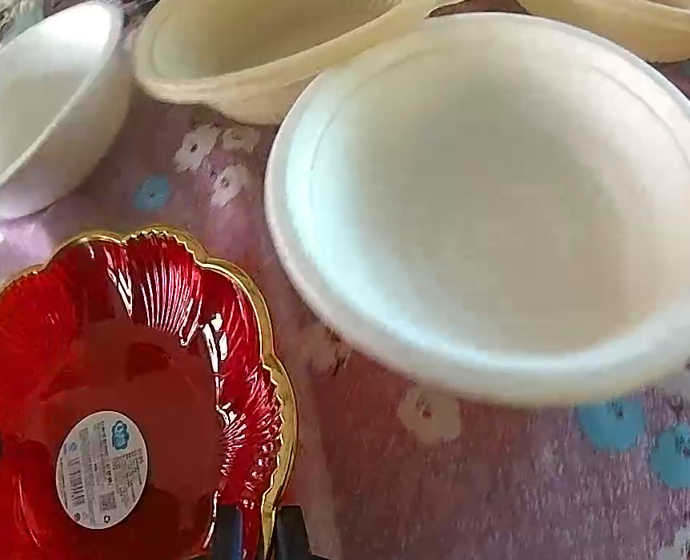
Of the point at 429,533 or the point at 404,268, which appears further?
the point at 404,268

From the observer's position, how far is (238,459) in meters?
0.13

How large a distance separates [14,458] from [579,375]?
0.20 metres

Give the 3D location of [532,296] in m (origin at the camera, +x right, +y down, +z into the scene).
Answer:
(0.060, 0.003, 0.148)

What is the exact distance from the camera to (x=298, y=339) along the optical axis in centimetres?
16.0

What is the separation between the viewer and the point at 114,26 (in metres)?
0.20

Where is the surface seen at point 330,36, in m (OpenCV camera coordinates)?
(-0.001, -0.126, 0.231)

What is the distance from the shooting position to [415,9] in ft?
0.49

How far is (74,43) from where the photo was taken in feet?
0.78

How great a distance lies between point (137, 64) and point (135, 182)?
5.9cm

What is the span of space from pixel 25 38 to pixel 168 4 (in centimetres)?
10.9

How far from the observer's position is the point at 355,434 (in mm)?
141

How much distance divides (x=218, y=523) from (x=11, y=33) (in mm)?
514

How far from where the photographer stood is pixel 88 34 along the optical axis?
0.23 metres

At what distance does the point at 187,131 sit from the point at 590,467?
0.708 ft

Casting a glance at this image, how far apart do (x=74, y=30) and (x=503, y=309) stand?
266 mm

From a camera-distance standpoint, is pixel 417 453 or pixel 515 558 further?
pixel 417 453

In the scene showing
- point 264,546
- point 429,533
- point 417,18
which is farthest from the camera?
point 417,18

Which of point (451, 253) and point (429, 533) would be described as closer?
point (429, 533)

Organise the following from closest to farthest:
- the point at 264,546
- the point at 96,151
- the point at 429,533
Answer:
the point at 264,546 < the point at 429,533 < the point at 96,151

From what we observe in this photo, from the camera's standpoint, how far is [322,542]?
12.7 cm

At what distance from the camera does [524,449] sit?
128 millimetres

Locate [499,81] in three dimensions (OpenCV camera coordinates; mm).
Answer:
(54, -70, 154)
